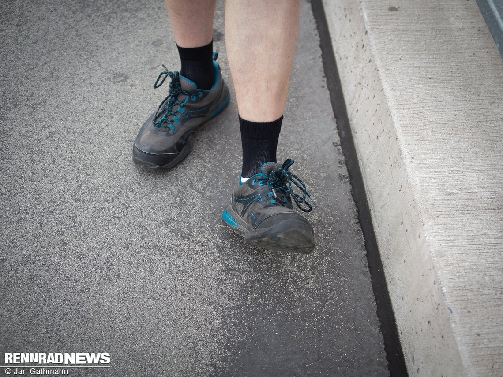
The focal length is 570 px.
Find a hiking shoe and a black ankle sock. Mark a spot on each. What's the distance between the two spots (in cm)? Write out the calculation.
Hiking shoe: at (178, 119), depth ≈ 128.9 cm
Black ankle sock: at (258, 144), depth ≈ 112.5 cm
Offset across the image ≈ 19.4 cm
Depth offset = 128.9 - 112.5 = 16.4 cm
Straight-line distance = √(offset across the image² + depth offset²) = √(19.4² + 16.4²) = 25.4 cm
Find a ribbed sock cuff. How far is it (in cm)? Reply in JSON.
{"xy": [260, 129], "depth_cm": 110.5}
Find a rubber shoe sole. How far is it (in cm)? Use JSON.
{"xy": [185, 151], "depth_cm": 130.1}
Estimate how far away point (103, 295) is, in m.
1.112
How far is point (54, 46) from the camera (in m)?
1.510
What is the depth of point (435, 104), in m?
1.133
